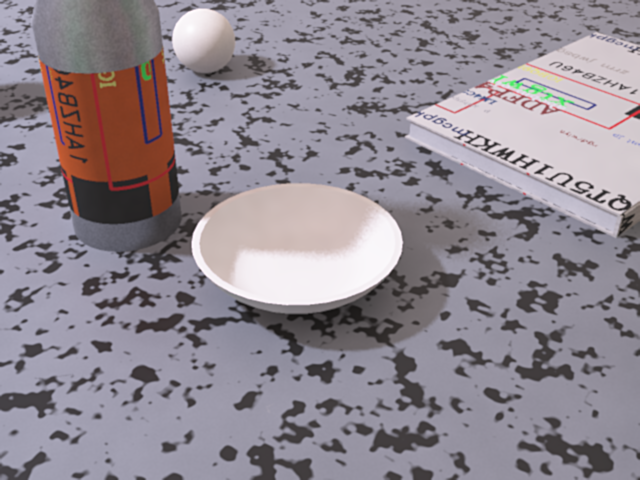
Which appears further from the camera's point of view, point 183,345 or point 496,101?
point 496,101

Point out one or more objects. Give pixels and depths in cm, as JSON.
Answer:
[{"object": "bowl", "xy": [297, 247], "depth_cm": 36.2}, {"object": "book", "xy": [553, 131], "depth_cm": 43.6}]

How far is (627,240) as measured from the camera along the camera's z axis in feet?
1.229

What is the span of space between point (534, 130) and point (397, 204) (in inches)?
3.77

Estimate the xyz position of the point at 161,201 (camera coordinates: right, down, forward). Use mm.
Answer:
(-71, -17, 361)

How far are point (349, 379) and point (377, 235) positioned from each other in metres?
0.077

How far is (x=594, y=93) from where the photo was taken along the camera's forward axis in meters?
0.475

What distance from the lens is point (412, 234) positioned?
378 mm

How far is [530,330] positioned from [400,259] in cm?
6.7

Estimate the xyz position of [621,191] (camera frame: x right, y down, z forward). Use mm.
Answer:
(144, -23, 386)

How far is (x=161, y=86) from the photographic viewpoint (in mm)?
339

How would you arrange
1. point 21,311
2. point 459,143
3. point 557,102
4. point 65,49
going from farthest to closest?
point 557,102
point 459,143
point 21,311
point 65,49

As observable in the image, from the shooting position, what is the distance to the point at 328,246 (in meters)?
0.362

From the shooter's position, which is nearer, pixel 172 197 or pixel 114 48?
pixel 114 48

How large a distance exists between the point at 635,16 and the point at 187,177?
1.288 feet

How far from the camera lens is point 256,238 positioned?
36.5cm

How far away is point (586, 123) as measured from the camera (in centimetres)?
44.4

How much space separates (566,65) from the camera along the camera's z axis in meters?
0.508
